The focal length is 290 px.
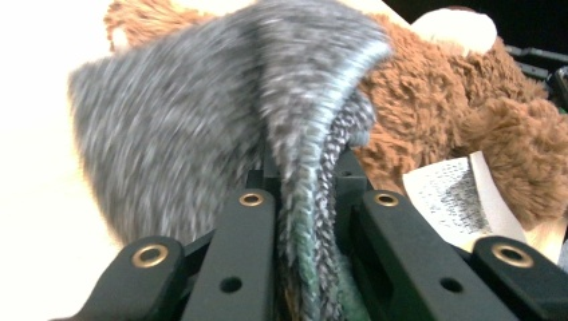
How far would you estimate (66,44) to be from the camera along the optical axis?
222 mm

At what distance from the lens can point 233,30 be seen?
0.121m

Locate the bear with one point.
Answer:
(434, 100)

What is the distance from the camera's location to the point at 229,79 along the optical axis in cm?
11.7

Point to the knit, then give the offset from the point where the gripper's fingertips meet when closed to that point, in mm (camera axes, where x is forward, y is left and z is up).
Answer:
(201,114), offset (7, 43, 21)

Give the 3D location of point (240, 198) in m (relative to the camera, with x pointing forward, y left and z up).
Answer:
(0.078, 0.012, -0.010)

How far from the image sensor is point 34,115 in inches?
7.18

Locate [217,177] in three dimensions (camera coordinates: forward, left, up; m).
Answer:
(0.112, 0.026, -0.006)

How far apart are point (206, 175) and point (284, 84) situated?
0.047 metres

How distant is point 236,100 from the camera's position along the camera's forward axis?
114 millimetres

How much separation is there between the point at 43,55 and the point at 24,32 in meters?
0.026

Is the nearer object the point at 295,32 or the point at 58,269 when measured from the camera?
the point at 295,32

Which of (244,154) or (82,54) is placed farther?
(82,54)

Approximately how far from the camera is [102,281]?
5.3 centimetres

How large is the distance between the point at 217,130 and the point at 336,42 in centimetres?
5.5

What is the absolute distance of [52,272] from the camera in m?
0.143

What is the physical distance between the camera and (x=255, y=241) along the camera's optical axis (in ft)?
0.203

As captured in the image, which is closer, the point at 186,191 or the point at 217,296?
the point at 217,296

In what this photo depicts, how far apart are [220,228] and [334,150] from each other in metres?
0.039
